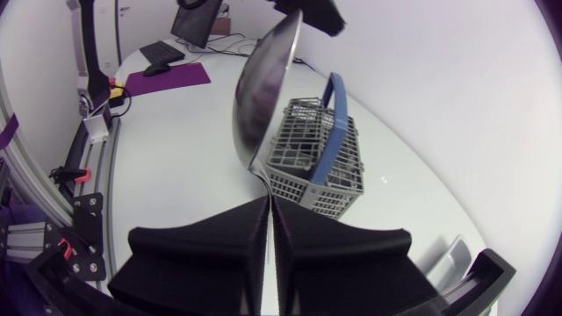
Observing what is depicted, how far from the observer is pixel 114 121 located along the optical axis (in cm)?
39.6

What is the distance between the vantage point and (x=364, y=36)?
675 millimetres

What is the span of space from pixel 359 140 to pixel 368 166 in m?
0.114

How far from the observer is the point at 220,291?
1.35 inches

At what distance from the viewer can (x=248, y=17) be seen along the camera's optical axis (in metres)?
1.537

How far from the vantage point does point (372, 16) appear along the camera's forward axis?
60.4 centimetres

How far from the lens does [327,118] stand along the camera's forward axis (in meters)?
0.392

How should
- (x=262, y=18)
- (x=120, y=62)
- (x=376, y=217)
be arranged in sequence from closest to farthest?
(x=376, y=217)
(x=262, y=18)
(x=120, y=62)

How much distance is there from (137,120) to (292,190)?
475mm

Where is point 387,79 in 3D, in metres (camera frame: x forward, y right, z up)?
(0.648, 0.444, 0.265)

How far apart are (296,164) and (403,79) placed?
1.985ft

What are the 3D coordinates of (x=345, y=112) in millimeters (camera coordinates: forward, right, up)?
(227, 87, 42)

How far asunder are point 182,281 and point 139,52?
136.9 centimetres

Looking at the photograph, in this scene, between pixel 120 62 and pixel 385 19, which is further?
pixel 120 62

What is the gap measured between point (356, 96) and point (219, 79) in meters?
0.587

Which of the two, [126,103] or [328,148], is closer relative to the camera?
[328,148]

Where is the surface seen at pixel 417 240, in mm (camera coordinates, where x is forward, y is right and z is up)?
(331, 330, -210)

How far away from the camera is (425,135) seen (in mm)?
556

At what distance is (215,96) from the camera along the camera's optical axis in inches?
24.45

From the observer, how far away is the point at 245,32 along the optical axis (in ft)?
5.436

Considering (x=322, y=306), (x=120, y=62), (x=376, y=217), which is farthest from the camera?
(x=120, y=62)

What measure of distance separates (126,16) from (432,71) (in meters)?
3.022
